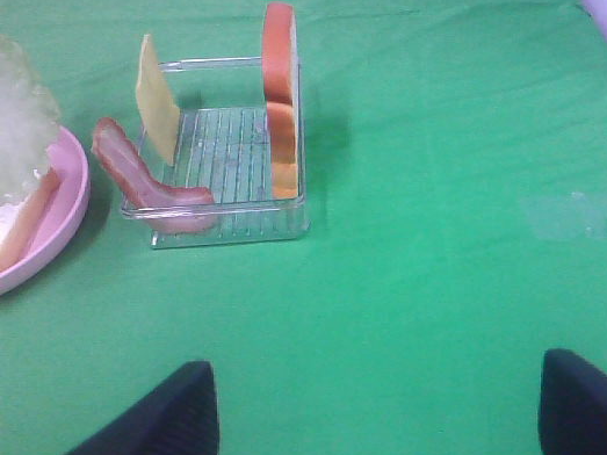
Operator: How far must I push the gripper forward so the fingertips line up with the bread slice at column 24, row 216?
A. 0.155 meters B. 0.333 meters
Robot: B. 0.333 meters
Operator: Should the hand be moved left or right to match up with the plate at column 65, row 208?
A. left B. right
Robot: A. left
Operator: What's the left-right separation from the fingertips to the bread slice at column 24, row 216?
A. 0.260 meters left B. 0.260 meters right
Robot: A. 0.260 meters left
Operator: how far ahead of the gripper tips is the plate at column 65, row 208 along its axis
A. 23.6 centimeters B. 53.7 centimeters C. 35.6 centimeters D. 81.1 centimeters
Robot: C. 35.6 centimeters
